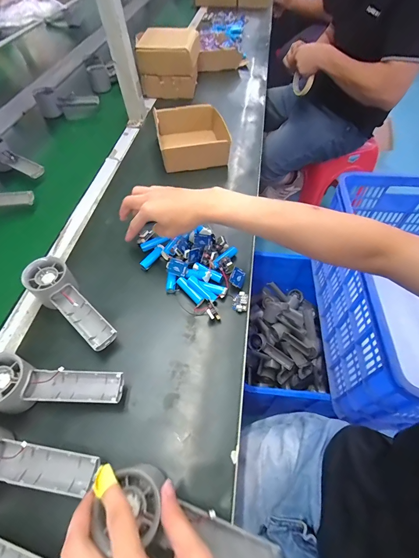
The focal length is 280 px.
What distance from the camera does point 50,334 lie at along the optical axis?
39.3 centimetres

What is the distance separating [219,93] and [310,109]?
0.35m

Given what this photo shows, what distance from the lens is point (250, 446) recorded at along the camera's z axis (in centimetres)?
45.6

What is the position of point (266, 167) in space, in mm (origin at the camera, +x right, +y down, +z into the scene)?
(204, -396, 1006)

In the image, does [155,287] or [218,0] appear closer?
[155,287]

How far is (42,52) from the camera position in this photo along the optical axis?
4.222 feet

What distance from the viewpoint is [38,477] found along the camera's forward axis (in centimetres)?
28.1

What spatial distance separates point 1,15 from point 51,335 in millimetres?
1498

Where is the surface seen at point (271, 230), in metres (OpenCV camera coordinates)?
(0.083, -0.065, 0.376)

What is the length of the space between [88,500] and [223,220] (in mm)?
322

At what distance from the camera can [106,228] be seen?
1.670 feet

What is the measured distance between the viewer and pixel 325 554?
0.34 metres

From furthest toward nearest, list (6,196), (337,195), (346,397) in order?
(337,195), (346,397), (6,196)

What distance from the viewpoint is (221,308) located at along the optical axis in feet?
1.38

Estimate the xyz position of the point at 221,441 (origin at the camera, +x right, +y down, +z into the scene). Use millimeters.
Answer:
(14, 187, 325)

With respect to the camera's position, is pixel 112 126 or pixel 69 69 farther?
pixel 69 69

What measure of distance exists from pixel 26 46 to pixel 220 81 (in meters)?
1.07

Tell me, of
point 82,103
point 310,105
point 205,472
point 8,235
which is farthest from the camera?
point 310,105

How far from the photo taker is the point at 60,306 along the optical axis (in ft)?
1.26

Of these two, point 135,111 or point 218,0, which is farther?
point 218,0

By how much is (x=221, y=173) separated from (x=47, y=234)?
0.40m

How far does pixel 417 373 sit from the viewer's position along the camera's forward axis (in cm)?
73.0

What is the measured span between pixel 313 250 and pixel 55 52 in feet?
5.12
